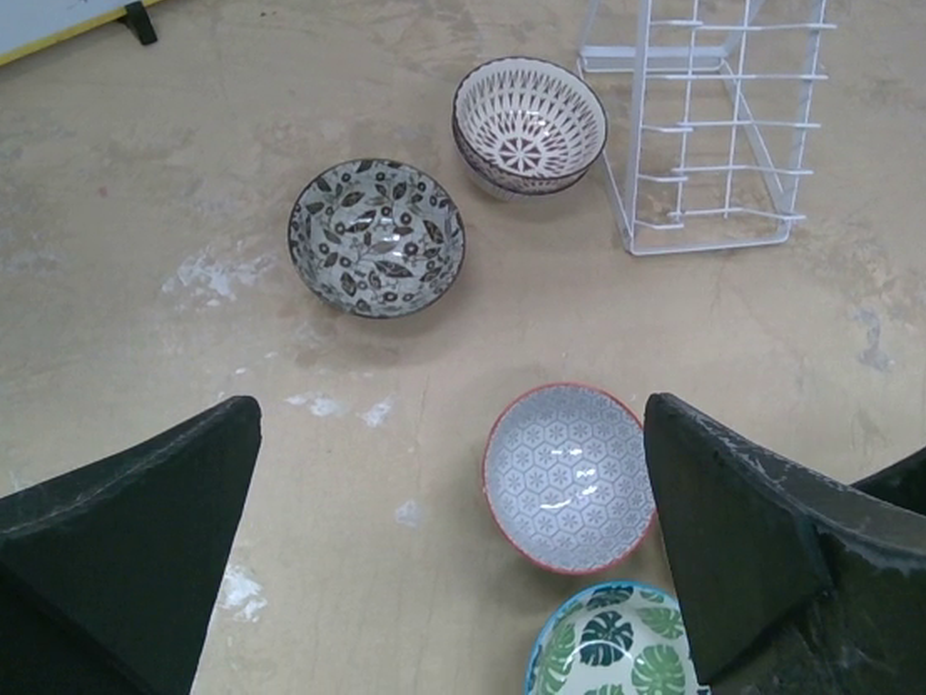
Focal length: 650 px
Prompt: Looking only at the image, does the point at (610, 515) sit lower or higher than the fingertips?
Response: Lower

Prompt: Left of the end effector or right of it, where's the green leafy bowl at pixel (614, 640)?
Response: Right

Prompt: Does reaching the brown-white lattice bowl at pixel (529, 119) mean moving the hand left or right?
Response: Right

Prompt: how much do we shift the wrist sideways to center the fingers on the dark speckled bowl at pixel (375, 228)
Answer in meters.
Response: 0.072 m left

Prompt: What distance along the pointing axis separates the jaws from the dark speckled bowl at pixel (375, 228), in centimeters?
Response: 28.4 cm

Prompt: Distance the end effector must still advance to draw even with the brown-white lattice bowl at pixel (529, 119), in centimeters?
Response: 37.7 cm

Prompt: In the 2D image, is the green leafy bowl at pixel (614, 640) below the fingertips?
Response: Yes

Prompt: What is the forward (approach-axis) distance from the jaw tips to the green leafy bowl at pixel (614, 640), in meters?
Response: 0.037 m

